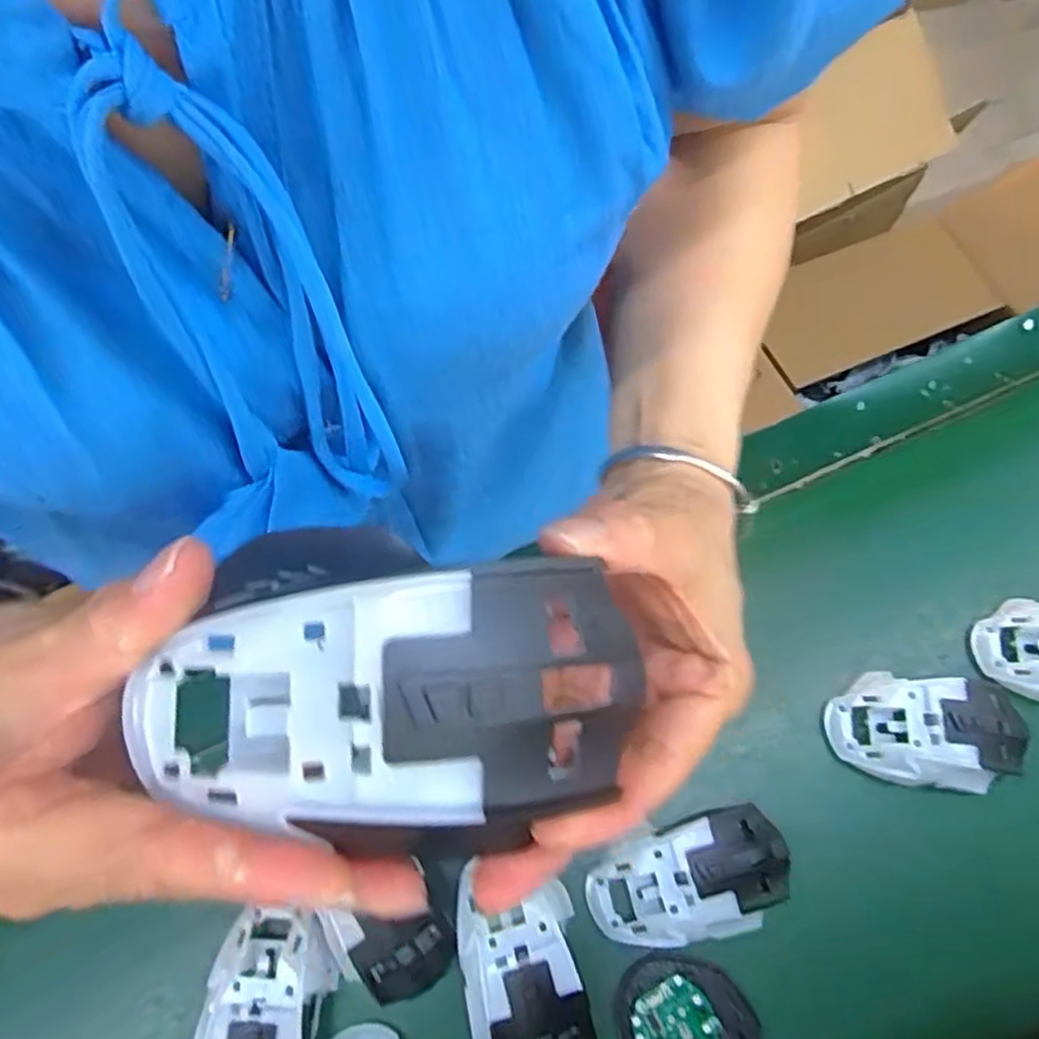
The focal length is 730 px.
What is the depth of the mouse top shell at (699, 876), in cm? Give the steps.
Endpoints: (592, 917), (789, 851)
Real span ≈ 11.9 cm
Span in the image = √((789 − 592)² + (917 − 851)²) = 208 px
Distance = focal length × real span / span in the image = 730 × 11.9 / 208 = 41.8 cm
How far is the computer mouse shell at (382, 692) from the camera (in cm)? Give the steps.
Endpoints: (124, 685), (619, 761)
Real span ≈ 10.9 cm
Span in the image = √((619 − 124)² + (761 − 685)²) = 501 px
Distance = focal length × real span / span in the image = 730 × 10.9 / 501 = 15.9 cm
